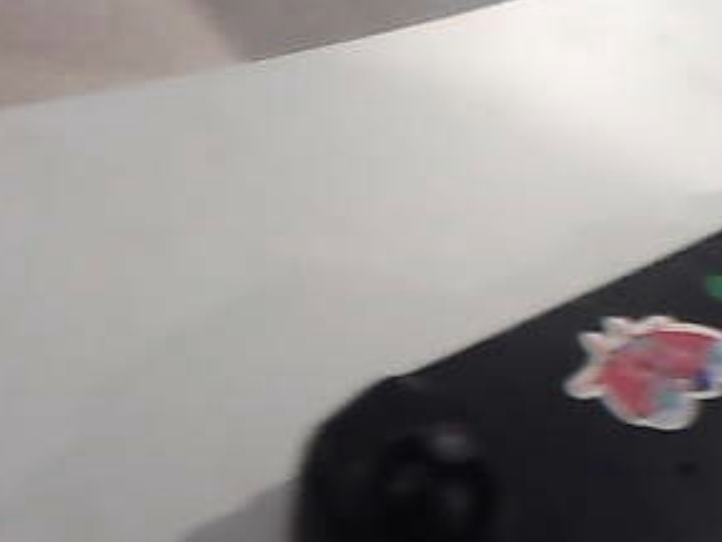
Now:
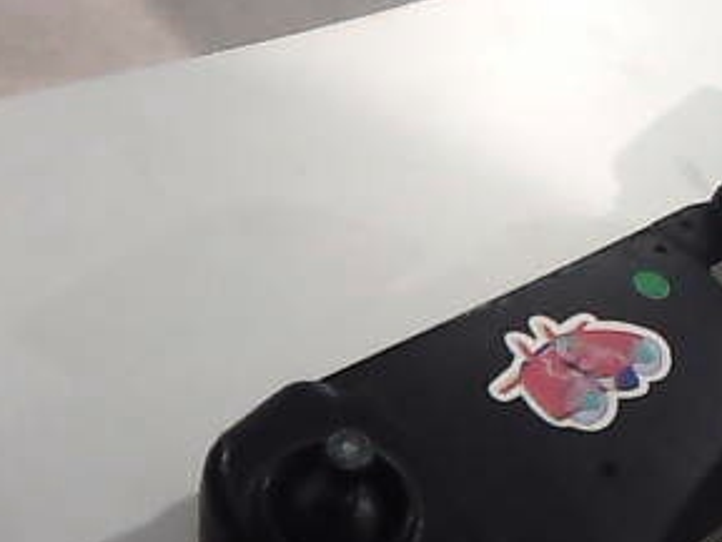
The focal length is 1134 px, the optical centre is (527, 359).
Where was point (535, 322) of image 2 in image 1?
[609, 322]
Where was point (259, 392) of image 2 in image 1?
[350, 387]
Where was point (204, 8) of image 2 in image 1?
[247, 7]
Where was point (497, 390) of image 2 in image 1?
[575, 388]
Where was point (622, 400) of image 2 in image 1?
[700, 400]
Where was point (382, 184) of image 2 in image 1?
[455, 184]
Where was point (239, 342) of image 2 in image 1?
[320, 336]
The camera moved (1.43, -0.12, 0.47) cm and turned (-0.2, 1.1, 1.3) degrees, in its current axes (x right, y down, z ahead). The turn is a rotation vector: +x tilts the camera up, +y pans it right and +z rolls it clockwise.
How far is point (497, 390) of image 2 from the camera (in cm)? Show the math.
Match in image 1: (575, 388)
Lens distortion: small
With the camera's turn undone = (575, 388) rotated by (0.2, -1.1, -1.3) degrees = (554, 383)
Parallax in x = 554 - 497 = 57 px
Pixels from centre = 554 - 527 = 27 px
Depth = (focal length * move right - pixels from centre * move ahead) / parallax = (1134 * 1.43 - 27 * 0.47) / 57 = (1621.62 - 12.69) / 57 = 1608.93 / 57 = 28.2 cm
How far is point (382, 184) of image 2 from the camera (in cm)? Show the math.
Match in image 1: (455, 184)
Lens distortion: small
With the camera's turn undone = (455, 184) rotated by (0.2, -1.1, -1.3) degrees = (429, 182)
Parallax in x = 429 - 382 = 47 px
Pixels from centre = 429 - 527 = -98 px
Depth = (focal length * move right - pixels from centre * move ahead) / parallax = (1134 * 1.43 - (-98) * 0.47) / 47 = (1621.62 - (-46.06)) / 47 = 1667.68 / 47 = 35.5 cm
